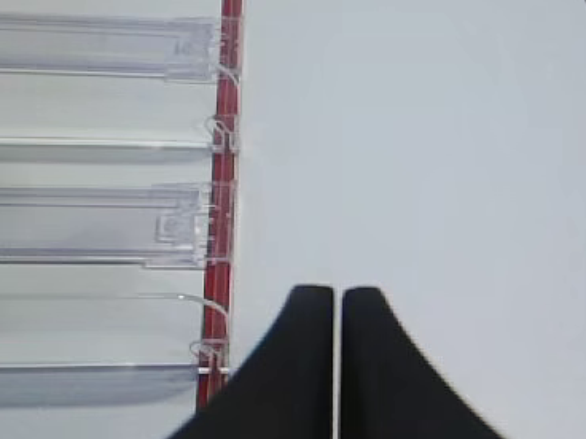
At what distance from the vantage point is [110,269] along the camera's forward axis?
1.065 feet

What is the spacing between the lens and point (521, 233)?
1.136 feet

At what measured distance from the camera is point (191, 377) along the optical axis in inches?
11.88

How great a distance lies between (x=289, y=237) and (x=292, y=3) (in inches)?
5.89

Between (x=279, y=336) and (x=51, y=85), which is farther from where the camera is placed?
(x=51, y=85)

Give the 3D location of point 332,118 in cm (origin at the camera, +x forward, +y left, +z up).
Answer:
(37.6, -1.9, 4.9)

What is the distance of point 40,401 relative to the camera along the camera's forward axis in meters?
0.294

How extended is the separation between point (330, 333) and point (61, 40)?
1.088 ft

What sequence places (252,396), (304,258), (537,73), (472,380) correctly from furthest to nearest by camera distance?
(537,73) > (304,258) > (472,380) > (252,396)

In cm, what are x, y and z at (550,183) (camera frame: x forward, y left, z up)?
(36.2, -12.2, 1.7)

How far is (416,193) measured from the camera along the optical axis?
13.96 inches

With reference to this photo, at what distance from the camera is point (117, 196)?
1.128 feet

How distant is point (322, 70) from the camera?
15.49 inches

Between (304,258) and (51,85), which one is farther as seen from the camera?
(51,85)

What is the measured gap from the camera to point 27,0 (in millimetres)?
406

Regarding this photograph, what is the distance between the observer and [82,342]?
0.307m

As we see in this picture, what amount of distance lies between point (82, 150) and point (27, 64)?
6.1 cm

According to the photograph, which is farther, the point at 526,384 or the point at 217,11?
the point at 217,11

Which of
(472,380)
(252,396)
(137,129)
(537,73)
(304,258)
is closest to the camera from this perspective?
(252,396)

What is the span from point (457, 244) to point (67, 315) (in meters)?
0.164

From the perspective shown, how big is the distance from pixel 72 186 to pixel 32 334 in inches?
2.72

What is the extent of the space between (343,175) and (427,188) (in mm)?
40

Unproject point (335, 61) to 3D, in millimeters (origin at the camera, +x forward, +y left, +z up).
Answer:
(397, -22, 82)
